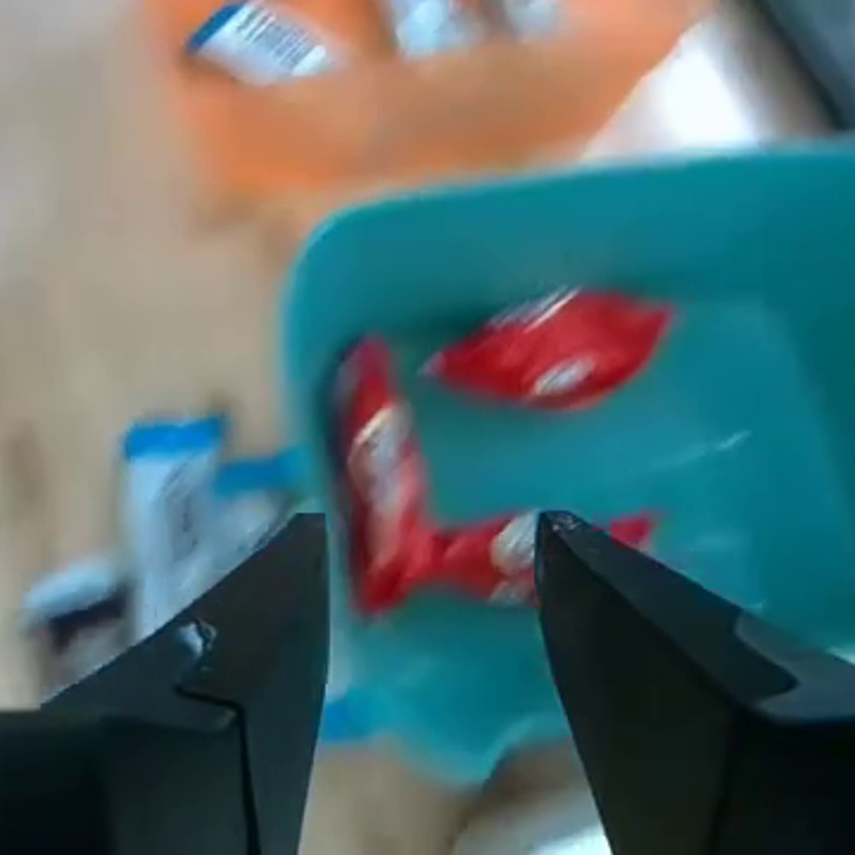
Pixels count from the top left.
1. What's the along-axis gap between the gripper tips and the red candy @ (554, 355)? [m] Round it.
0.15
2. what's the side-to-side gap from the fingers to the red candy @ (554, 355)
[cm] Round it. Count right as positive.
+5
